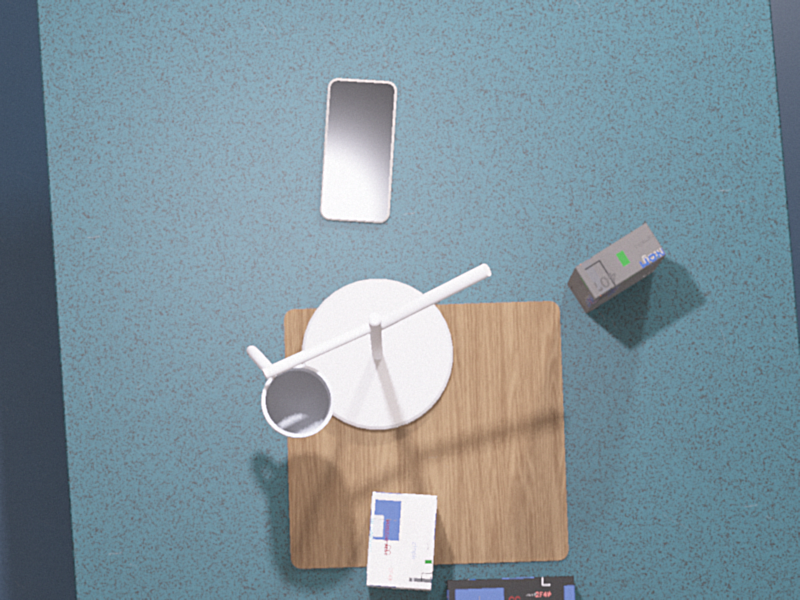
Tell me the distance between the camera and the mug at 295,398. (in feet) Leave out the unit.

11.2

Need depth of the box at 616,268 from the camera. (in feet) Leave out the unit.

11.4

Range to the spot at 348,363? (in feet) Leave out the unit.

11.9

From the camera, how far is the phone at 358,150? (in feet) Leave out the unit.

12.0

